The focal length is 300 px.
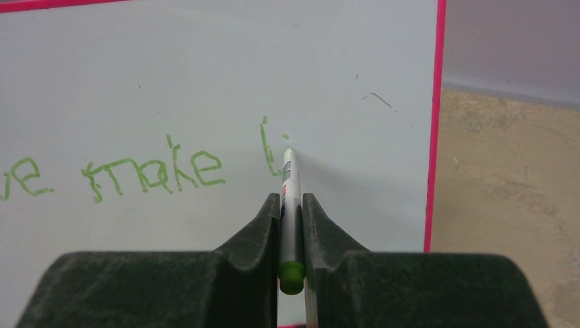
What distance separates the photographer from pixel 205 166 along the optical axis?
0.741ft

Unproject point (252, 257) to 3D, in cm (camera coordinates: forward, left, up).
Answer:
(7.3, 1.0, -2.2)

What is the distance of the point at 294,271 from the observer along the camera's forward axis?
0.093m

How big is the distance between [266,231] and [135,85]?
17.0 centimetres

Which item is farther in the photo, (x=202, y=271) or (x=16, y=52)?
(x=16, y=52)

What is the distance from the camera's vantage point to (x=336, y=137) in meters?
0.220

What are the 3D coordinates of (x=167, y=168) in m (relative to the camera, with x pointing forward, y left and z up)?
(0.225, 0.097, 0.001)

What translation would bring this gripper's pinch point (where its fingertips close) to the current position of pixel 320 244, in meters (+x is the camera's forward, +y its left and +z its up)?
(-0.066, -0.009, -0.006)

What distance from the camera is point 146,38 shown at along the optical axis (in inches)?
7.70

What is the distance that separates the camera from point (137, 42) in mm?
196

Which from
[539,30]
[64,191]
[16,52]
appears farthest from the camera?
[539,30]

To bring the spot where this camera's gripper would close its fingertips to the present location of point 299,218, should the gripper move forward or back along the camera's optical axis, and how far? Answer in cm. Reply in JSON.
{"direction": "back", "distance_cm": 2.5}

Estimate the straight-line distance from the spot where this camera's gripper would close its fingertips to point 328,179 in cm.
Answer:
8.8

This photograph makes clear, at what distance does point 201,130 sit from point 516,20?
17.76 inches

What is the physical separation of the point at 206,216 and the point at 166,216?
0.106 ft

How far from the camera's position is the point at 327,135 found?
8.65 inches

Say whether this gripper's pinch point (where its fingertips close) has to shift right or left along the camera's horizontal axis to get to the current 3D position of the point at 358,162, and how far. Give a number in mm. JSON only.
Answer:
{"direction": "right", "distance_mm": 50}

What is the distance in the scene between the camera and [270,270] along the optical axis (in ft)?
0.258

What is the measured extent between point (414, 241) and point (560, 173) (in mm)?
290

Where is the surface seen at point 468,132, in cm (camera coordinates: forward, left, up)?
(43.7, -25.7, 5.5)

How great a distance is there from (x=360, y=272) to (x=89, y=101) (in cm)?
23.7

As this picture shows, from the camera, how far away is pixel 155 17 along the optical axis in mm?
192

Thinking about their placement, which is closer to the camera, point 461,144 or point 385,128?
point 385,128

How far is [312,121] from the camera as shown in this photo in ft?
0.710

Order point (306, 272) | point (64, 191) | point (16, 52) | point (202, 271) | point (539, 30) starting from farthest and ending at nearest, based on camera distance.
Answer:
point (539, 30) → point (64, 191) → point (16, 52) → point (306, 272) → point (202, 271)

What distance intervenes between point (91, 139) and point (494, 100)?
53.7 centimetres

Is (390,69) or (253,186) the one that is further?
(253,186)
